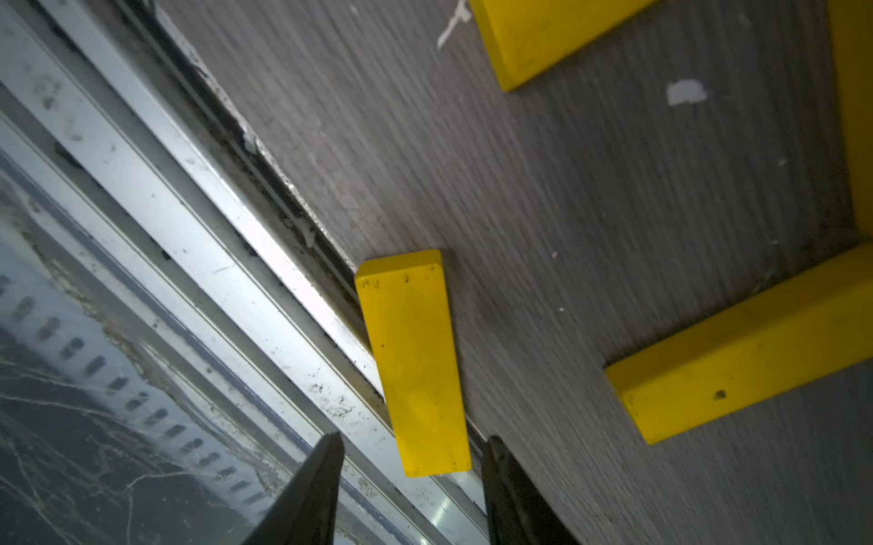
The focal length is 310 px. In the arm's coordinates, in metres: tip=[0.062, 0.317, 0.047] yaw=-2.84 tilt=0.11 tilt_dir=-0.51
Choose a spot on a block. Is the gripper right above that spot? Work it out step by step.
Block: pixel (532, 32)
Spot straight below the gripper: (430, 398)
Error right in the image ~ 0.023 m
Error up in the image ~ 0.106 m
Image right, in the arm's axes = (cos(yaw), sin(yaw)) = (cos(-2.84), sin(-2.84)) = (-0.955, -0.297)
Image up, in the arm's axes = (-sin(yaw), cos(yaw)) = (0.297, -0.955)
Move = error right * image right + error up * image up = 0.023 * (-0.955, -0.297) + 0.106 * (0.297, -0.955) = (0.010, -0.108) m
New position = tip + move = (0.062, 0.317) + (0.010, -0.108) = (0.072, 0.209) m
Distance to move = sqrt(0.010**2 + (-0.108)**2) = 0.108 m
Lined up (within 0.02 m)? 0.108 >= 0.02, so no
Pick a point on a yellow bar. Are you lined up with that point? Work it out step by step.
Yellow bar: pixel (401, 284)
Spot straight below the gripper: (430, 398)
Error right in the image ~ -0.010 m
Error up in the image ~ 0.043 m
Image right, in the arm's axes = (cos(yaw), sin(yaw)) = (cos(-2.84), sin(-2.84)) = (-0.955, -0.297)
Image up, in the arm's axes = (-sin(yaw), cos(yaw)) = (0.297, -0.955)
Move = error right * image right + error up * image up = -0.010 * (-0.955, -0.297) + 0.043 * (0.297, -0.955) = (0.022, -0.038) m
New position = tip + move = (0.062, 0.317) + (0.022, -0.038) = (0.084, 0.279) m
Distance to move = sqrt(0.022**2 + (-0.038)**2) = 0.044 m
Lined up (within 0.02 m)? 0.044 >= 0.02, so no
